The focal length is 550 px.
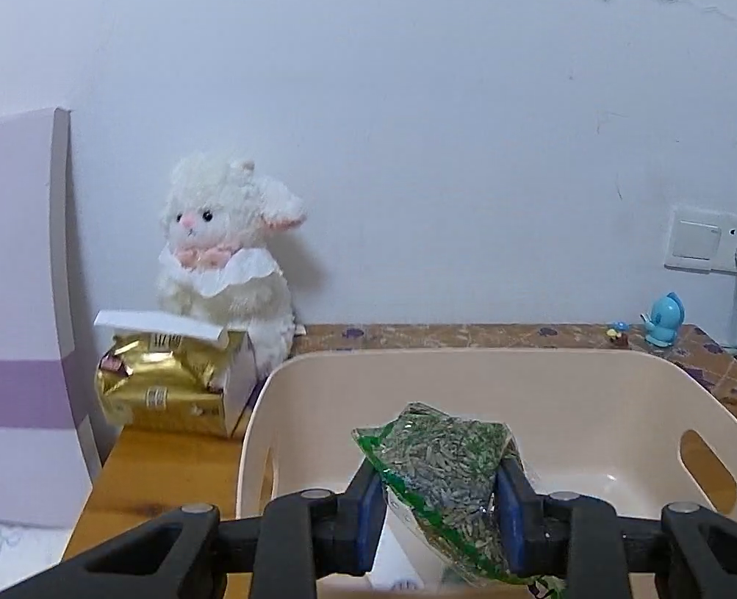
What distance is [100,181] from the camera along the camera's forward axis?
0.609 meters

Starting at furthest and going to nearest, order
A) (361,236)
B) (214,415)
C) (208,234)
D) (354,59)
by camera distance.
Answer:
(361,236), (354,59), (208,234), (214,415)

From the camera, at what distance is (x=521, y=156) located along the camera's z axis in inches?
24.77

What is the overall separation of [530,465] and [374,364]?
154 millimetres

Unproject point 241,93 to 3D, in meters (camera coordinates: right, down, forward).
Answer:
(-0.149, -0.233, 0.584)

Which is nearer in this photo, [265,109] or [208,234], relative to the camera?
[208,234]

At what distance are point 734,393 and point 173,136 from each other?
72.8 centimetres

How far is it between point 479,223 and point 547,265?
11.1 centimetres

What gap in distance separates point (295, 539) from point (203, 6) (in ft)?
2.015

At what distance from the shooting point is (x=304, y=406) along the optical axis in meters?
0.374

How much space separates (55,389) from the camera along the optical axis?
0.589 m

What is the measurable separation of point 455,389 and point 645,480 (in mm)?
175

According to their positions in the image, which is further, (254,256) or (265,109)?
(265,109)

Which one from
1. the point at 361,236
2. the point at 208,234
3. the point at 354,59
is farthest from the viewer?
the point at 361,236

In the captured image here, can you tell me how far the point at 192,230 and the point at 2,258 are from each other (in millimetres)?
270

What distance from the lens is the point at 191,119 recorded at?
23.26 inches

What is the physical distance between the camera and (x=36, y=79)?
54.9 centimetres

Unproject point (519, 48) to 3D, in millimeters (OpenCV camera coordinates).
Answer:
(166, -296, 576)

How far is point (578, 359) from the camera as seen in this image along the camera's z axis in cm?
38.3

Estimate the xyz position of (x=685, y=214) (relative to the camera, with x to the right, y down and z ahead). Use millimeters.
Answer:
(431, -125, 661)

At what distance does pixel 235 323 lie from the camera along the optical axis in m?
0.544

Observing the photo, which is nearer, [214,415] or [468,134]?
[214,415]

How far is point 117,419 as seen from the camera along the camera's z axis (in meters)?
0.476
